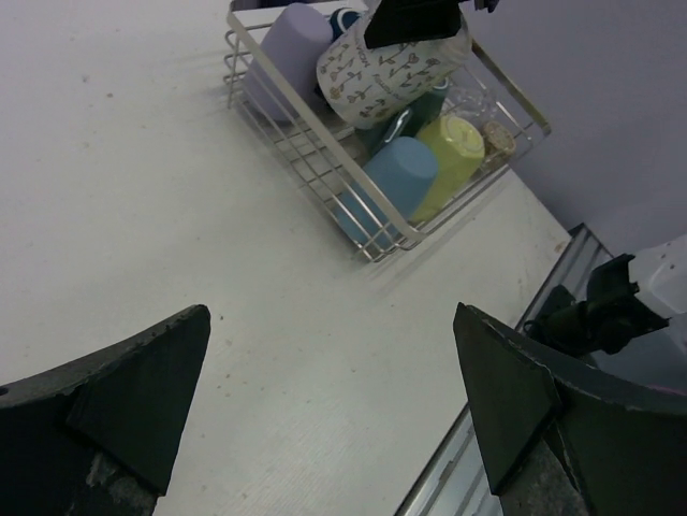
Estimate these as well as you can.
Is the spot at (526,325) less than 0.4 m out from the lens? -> No.
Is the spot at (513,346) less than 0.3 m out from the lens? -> Yes.
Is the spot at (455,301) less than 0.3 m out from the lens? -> No.
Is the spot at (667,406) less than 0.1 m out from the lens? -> Yes.
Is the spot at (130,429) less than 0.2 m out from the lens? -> Yes.
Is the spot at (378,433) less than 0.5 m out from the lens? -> Yes.
